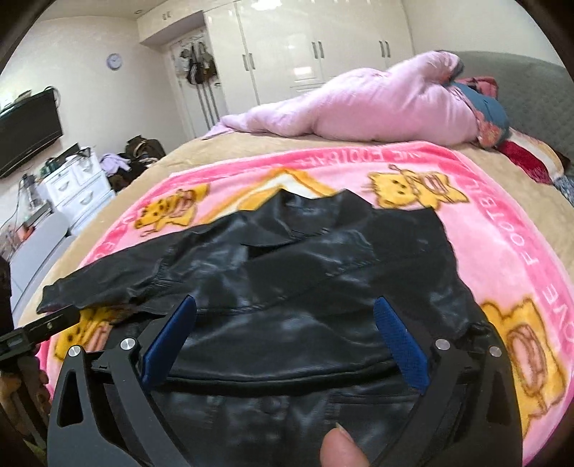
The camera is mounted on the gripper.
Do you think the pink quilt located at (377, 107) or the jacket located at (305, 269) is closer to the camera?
The jacket.
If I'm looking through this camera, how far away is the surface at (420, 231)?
240 millimeters.
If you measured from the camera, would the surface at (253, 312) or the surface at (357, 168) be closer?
The surface at (253, 312).
